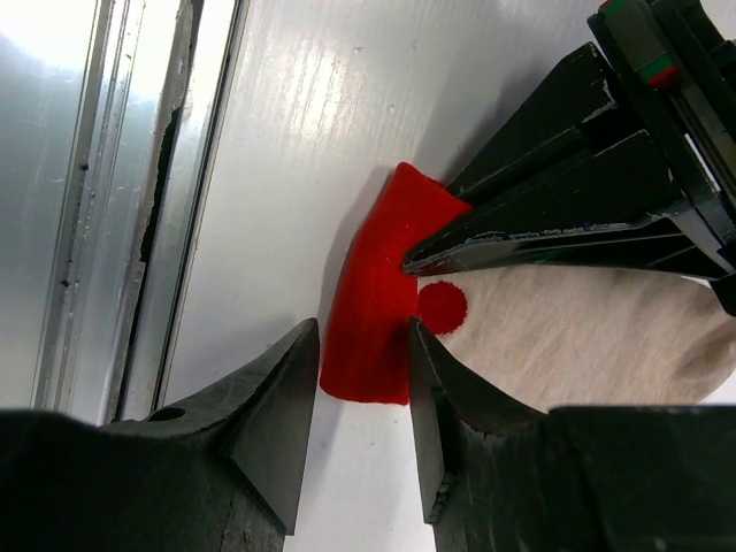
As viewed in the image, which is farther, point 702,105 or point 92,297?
point 92,297

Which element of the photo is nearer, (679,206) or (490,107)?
(679,206)

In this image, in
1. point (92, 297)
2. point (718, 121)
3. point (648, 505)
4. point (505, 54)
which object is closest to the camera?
point (648, 505)

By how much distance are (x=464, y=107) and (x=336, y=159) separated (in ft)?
0.171

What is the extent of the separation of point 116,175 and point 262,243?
0.151 ft

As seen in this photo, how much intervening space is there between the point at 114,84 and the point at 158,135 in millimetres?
16

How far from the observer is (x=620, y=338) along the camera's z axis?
229mm

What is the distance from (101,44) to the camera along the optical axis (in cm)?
11.8

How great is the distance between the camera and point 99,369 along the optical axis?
5.43 inches

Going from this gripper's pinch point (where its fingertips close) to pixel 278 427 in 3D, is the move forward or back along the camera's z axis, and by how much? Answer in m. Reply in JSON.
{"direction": "back", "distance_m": 0.054}

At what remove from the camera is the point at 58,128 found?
0.388 ft

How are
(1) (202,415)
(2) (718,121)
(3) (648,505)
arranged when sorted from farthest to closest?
(2) (718,121) > (1) (202,415) > (3) (648,505)

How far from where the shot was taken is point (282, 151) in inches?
5.67

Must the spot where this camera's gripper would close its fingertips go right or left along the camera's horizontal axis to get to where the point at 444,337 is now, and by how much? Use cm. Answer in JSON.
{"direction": "right", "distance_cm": 3.3}

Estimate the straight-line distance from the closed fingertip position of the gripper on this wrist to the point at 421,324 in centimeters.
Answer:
2.2

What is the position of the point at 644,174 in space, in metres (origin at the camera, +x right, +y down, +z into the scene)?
(0.064, -0.024, 0.107)

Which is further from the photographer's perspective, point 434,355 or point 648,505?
point 434,355

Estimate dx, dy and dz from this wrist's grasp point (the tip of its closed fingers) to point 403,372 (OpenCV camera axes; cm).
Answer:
(1.5, 1.8, 1.8)

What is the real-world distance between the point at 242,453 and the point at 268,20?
0.398 feet

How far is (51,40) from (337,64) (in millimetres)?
77

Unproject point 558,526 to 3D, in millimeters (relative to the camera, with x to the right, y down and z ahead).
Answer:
(14, 20, 35)

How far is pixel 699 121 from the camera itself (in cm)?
10.5

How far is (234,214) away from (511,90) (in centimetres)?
11.1

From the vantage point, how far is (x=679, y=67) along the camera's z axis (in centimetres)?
10.6

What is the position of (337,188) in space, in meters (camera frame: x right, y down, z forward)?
(-0.014, -0.029, 0.154)

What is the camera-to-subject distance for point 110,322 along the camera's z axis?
136mm

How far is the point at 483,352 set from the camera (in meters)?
0.197
